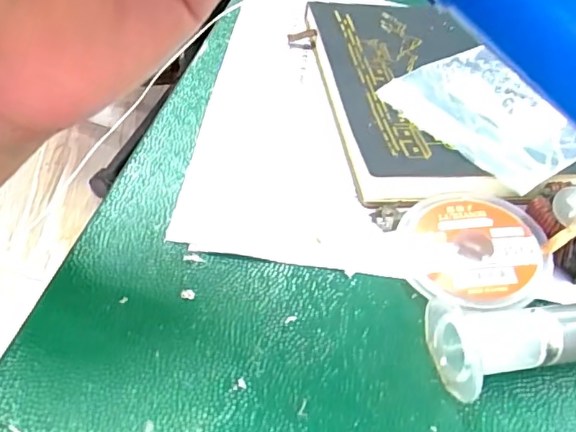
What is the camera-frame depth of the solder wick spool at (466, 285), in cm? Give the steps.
Edge pixels: (396, 231), (543, 232)
True size across the line of sight ≈ 5.4 cm
Size in the image = √((543 - 396)² + (232 - 231)²) = 147 px
Focal length ≈ 560 px
Depth = focal length · true size / size in the image = 560 · 5.4 / 147 = 20.6 cm
